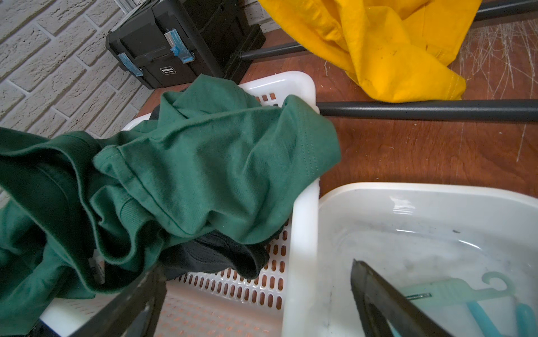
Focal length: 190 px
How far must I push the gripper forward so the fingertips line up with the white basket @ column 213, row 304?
6 cm
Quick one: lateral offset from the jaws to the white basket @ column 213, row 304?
5 cm left
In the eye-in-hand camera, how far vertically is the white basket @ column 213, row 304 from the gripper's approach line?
14 cm down
